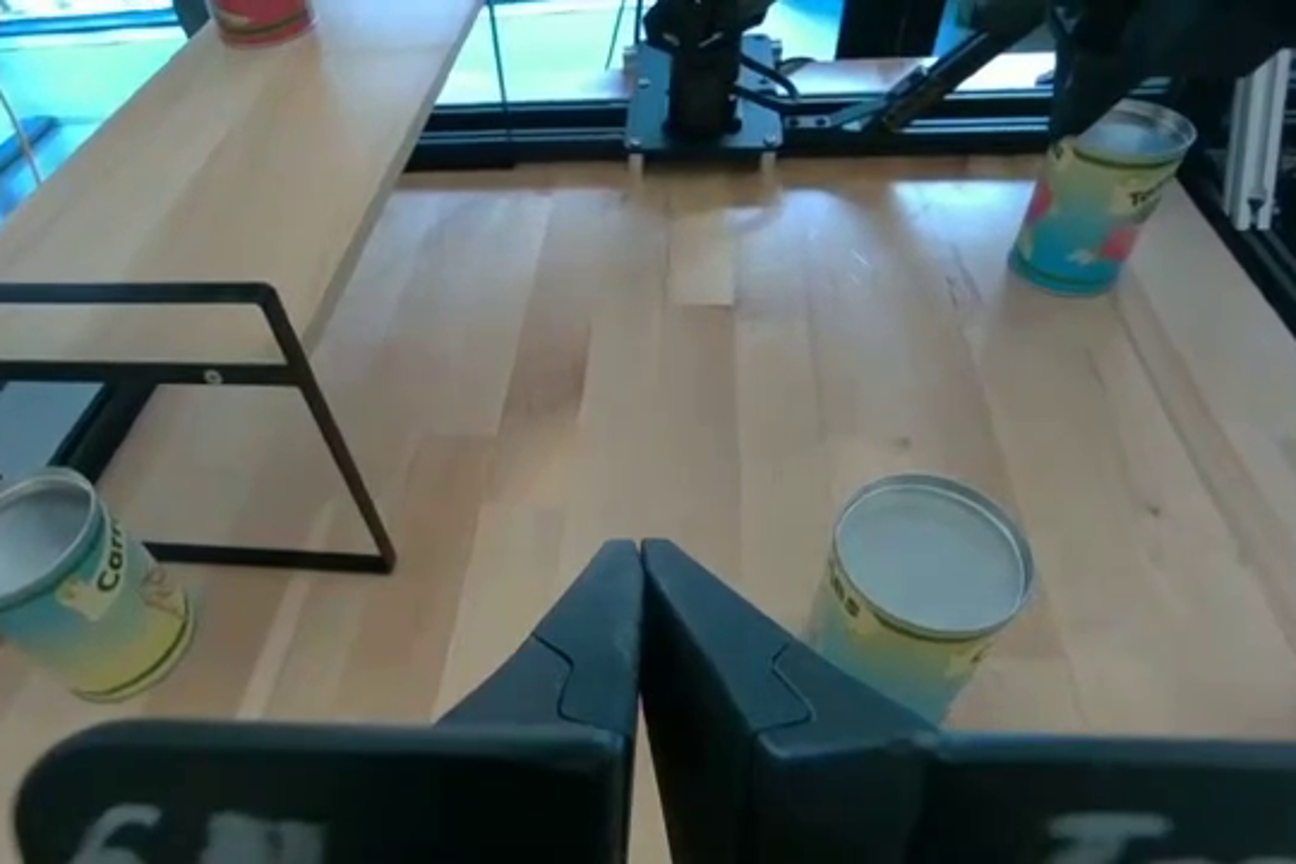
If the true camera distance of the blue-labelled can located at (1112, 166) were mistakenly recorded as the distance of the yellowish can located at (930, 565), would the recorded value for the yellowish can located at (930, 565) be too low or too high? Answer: too high
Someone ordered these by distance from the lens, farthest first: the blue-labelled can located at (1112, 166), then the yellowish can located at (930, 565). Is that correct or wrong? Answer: correct
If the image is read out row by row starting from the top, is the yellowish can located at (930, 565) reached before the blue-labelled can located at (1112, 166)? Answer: no
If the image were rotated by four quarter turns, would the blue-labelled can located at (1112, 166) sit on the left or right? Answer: right
